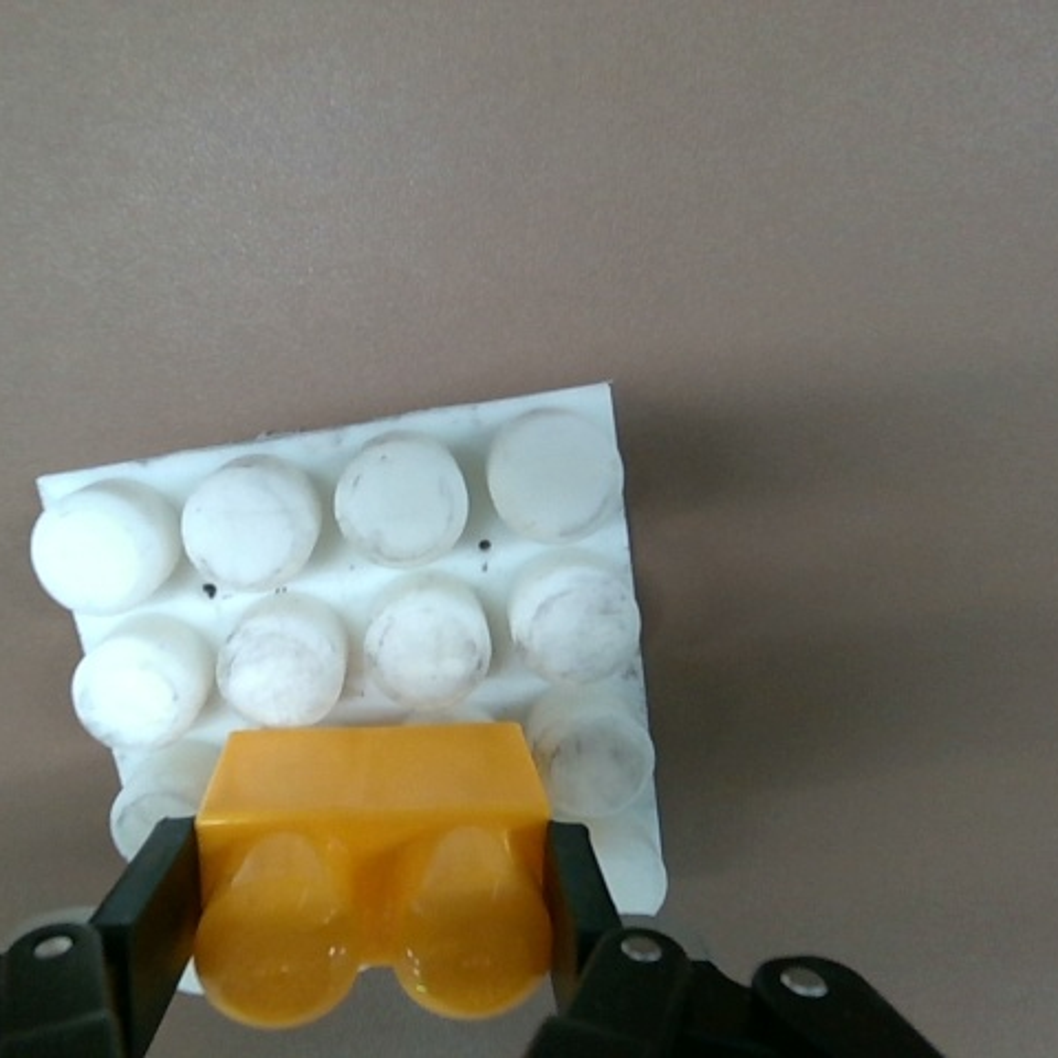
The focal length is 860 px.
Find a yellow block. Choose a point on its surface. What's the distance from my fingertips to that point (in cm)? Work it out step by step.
Where the fingertips would meet: at (372, 861), depth ~ 16.4 cm
Yellow block: at (373, 871), depth ~ 14.7 cm
Forward = object depth - fingertip depth = 14.7 - 16.4 = -1.7 cm
Right of the fingertips ~ 0.1 cm
Down from the fingertips ~ -0.5 cm
Straight-line distance = sqrt(forward**2 + right**2 + down**2) = sqrt((-1.7)**2 + 0.1**2 + (-0.5)**2) = 1.8 cm
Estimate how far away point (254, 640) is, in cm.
18.1
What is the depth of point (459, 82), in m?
0.174
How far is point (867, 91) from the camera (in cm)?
17.5
